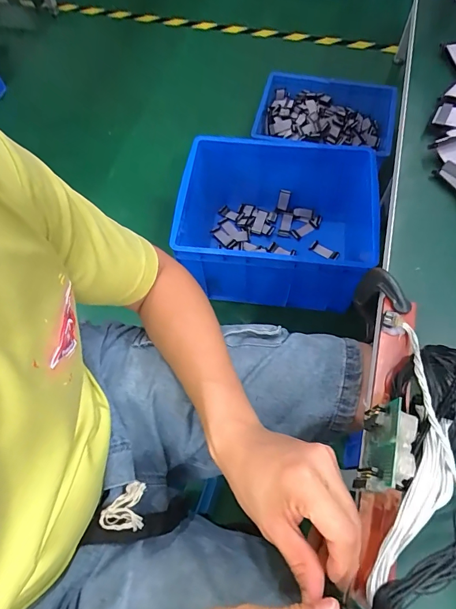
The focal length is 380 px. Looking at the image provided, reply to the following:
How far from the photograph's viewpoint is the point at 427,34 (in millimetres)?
637

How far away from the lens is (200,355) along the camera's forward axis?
0.380 m

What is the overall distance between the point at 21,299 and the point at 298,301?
0.963 metres

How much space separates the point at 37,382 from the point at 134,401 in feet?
0.573

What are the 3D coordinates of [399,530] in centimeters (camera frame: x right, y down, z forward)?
(12.6, 16.6, 27.9)

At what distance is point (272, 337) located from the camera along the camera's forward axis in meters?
0.472

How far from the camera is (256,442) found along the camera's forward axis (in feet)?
1.011

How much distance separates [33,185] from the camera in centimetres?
28.3

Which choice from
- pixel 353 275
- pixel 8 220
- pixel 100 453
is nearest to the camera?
pixel 8 220

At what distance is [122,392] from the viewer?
0.444m

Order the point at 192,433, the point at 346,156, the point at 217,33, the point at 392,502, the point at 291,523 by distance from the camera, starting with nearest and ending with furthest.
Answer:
the point at 291,523
the point at 392,502
the point at 192,433
the point at 346,156
the point at 217,33

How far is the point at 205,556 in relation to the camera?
17.21 inches

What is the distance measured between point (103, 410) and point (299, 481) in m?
0.239

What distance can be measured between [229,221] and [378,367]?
3.612 feet

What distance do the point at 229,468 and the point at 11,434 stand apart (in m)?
0.166

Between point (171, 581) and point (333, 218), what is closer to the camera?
point (171, 581)

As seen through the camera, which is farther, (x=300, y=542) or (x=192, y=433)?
(x=192, y=433)

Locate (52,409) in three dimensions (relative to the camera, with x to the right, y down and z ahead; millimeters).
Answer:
(-138, 83, 299)

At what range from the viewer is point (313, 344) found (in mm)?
462

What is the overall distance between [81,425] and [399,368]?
0.296 meters

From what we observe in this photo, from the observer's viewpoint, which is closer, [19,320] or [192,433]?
[19,320]

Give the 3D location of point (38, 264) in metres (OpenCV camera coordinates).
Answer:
(-0.139, -0.029, 0.278)

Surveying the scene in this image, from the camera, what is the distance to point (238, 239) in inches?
53.06
